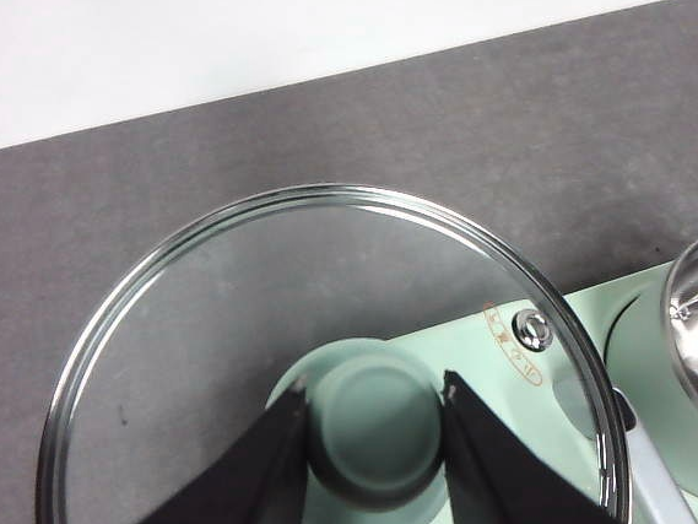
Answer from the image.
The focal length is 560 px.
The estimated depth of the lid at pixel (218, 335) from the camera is 404 millimeters.
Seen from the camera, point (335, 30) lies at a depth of 525 millimeters.
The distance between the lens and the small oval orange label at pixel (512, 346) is 183 millimeters.
